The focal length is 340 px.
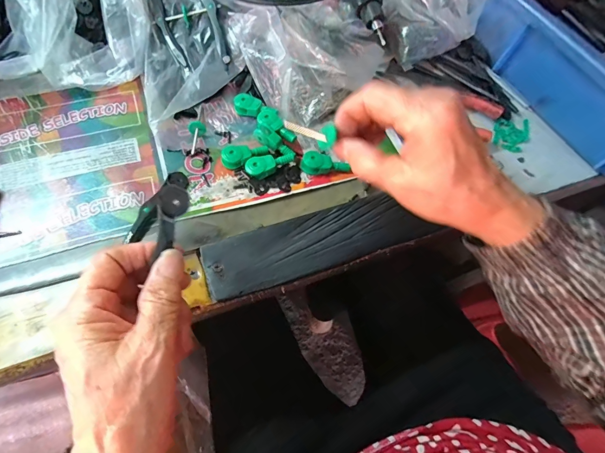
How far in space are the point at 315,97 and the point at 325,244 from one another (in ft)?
0.557

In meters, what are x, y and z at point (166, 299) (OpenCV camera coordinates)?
(-0.074, 0.039, 0.176)

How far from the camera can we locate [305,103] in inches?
14.10

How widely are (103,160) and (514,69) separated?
448mm

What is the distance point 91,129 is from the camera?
1.035ft

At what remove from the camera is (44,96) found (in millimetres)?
326

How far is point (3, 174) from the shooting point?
0.919 ft

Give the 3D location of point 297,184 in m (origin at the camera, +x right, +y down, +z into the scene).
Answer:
(-0.007, -0.039, 0.319)

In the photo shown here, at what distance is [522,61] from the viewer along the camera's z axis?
15.62 inches

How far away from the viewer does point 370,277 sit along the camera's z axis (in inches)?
19.83

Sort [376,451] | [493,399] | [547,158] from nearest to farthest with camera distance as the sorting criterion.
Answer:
[376,451] → [547,158] → [493,399]

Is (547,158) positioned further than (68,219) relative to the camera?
Yes

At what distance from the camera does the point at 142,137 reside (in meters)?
0.318

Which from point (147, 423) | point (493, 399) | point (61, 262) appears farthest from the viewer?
point (493, 399)

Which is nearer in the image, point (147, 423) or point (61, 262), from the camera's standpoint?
point (147, 423)

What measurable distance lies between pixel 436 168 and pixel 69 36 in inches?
15.12

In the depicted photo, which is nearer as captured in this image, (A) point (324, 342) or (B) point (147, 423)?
(B) point (147, 423)

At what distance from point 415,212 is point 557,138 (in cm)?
27.0

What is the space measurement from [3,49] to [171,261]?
1.095 feet

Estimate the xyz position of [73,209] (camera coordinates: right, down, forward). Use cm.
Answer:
(-20.1, -1.5, 27.6)

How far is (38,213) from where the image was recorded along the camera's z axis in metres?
0.271

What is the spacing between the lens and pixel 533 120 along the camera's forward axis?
0.410m

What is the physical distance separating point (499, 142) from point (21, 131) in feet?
1.592
